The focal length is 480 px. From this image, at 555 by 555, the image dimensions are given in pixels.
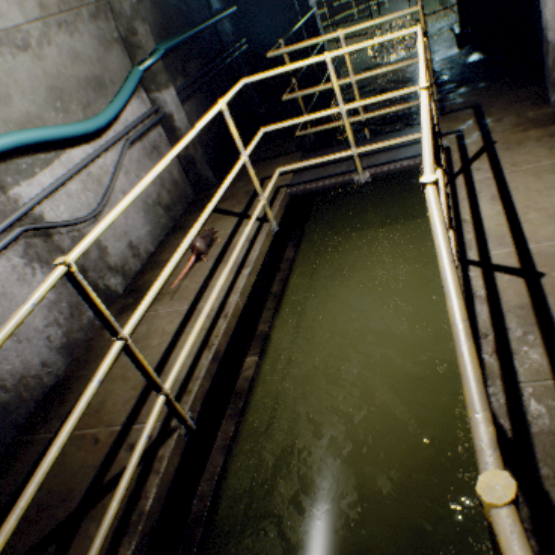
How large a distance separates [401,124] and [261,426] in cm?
693

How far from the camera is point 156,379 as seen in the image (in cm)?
292

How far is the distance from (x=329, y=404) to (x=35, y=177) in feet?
10.0

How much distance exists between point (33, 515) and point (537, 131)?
517 cm

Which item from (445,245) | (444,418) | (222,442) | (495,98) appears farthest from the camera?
(495,98)

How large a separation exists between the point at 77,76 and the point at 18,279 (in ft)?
6.98

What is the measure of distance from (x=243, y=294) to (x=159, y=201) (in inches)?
85.2

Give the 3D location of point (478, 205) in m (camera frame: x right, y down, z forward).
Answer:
(1.70, -0.60, 3.89)

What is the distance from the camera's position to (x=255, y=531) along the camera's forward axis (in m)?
3.39

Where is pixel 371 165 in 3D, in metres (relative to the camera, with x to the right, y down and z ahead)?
(1.09, -1.26, 5.41)

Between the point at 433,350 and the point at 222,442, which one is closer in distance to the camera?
the point at 222,442

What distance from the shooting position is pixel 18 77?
4.28 metres

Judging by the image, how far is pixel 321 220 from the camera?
21.9 feet

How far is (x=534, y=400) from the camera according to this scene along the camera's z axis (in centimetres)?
224

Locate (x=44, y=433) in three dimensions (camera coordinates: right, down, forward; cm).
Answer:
(-159, 110, 358)

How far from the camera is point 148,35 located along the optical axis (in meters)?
5.73

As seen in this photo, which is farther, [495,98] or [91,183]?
[495,98]

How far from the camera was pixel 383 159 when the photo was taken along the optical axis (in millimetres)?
5431

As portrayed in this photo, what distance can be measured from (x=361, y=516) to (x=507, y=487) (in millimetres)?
2700

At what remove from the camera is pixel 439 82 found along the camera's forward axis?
22.9 feet

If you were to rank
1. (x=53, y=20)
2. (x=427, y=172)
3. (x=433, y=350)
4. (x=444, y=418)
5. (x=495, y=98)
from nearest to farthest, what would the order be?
(x=427, y=172) → (x=444, y=418) → (x=433, y=350) → (x=53, y=20) → (x=495, y=98)

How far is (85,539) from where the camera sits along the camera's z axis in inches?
105

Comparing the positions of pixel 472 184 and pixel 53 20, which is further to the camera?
pixel 53 20
